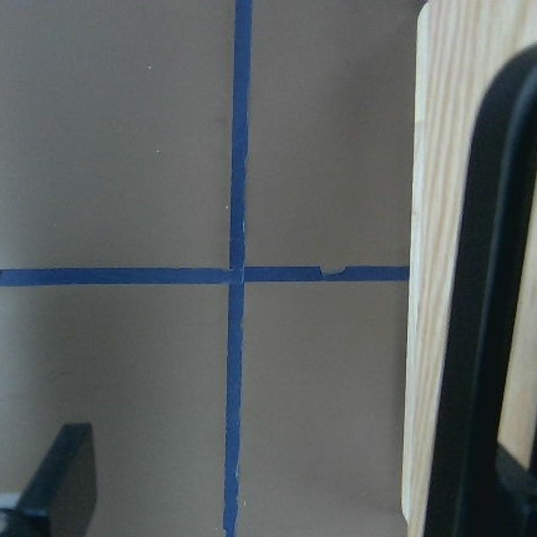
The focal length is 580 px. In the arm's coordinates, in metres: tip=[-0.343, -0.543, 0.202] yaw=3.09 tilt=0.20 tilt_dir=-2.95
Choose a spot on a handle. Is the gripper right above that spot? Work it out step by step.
Handle: pixel (490, 312)
Going straight down, the gripper lands at: (189, 309)
Error right in the image ≈ 0.028 m
Error up in the image ≈ 0.044 m
Image right, in the arm's axes = (cos(yaw), sin(yaw)) = (cos(3.09), sin(3.09)) = (-0.999, 0.052)
Image up, in the arm's axes = (-sin(yaw), cos(yaw)) = (-0.052, -0.999)
Move = error right × image right + error up × image up = 0.028 × (-0.999, 0.052) + 0.044 × (-0.052, -0.999) = (-0.030, -0.042) m
Goal = tip + move = (-0.343, -0.543) + (-0.030, -0.042) = (-0.373, -0.585) m
Distance to move = √((-0.030)² + (-0.042)²) = 0.052 m
Lined up (within 0.02 m)? 0.052 ≥ 0.02, so no
